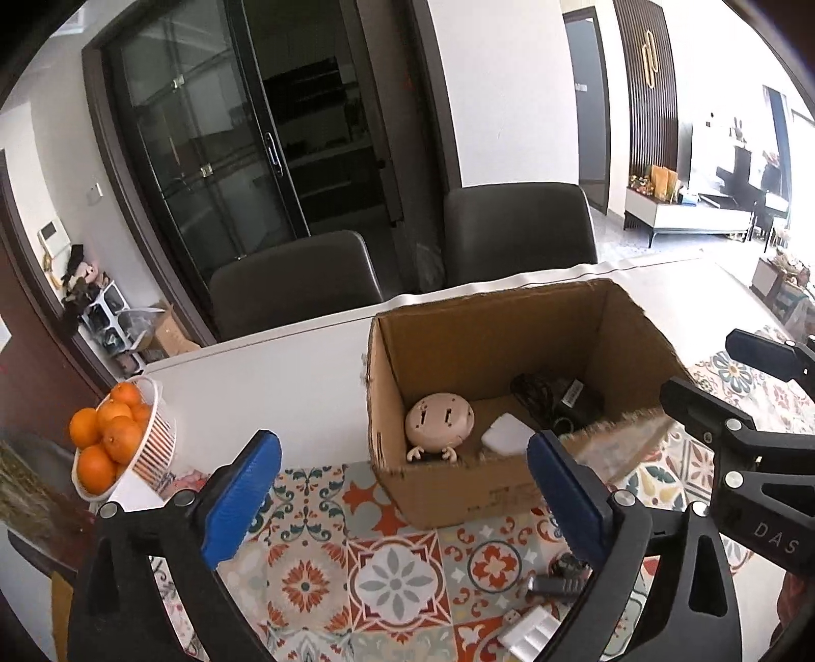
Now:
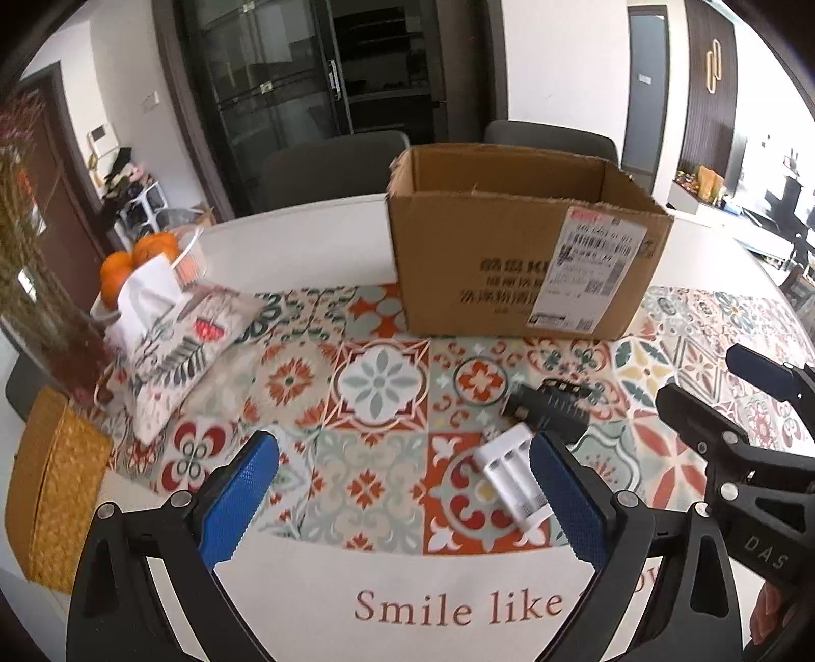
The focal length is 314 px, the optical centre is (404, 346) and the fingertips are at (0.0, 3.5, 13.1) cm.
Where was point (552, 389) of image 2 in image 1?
[564, 571]
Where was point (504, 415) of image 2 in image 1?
[522, 598]
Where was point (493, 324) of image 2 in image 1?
[500, 507]
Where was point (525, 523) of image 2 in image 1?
out of view
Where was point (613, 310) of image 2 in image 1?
[623, 470]
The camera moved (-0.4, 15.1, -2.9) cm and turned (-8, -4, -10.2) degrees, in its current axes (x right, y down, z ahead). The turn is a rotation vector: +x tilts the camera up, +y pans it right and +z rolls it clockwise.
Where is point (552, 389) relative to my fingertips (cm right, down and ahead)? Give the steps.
In image 1: (564, 571)
Lens distortion: too large to triangulate
Depth ≈ 23.6 cm
Right of the camera ≈ 12.2 cm
Down from the camera ≈ 3.6 cm
Offset = (right, down, depth) − fingertips = (12.2, 3.6, 23.6) − (0.0, 3.5, 13.1) = (12.2, 0.1, 10.5) cm
Between the fingers? no
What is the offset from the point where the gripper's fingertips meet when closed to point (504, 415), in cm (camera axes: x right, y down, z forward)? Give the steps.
In image 1: (522, 598)
Lens distortion: too large to triangulate
Depth ≈ 24.6 cm
Right of the camera ≈ 8.3 cm
Down from the camera ≈ 5.8 cm
Offset = (right, down, depth) − fingertips = (8.3, 5.8, 24.6) − (0.0, 3.5, 13.1) = (8.3, 2.3, 11.5) cm
Between the fingers? no
